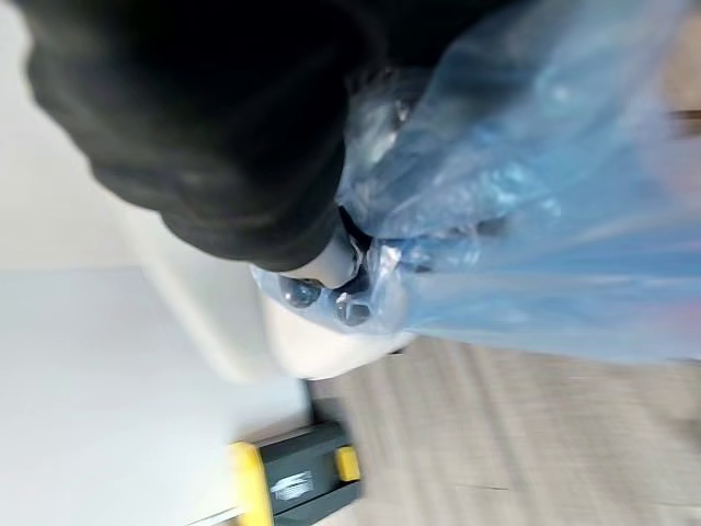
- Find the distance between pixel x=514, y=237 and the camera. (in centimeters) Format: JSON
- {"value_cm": 14.4}
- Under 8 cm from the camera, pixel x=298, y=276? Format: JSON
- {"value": false}
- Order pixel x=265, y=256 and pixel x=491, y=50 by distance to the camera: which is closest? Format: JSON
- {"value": "pixel x=265, y=256"}
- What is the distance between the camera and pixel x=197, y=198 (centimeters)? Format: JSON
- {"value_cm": 6.7}
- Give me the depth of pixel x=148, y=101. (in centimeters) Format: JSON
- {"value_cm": 5.0}
